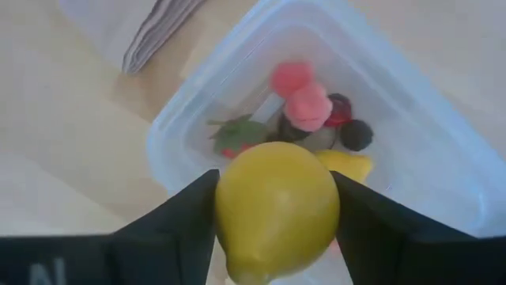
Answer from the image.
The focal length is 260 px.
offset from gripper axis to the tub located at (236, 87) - 2.4 cm left; 2.6 cm up
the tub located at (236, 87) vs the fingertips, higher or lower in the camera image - higher
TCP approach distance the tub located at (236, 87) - 10.3 cm
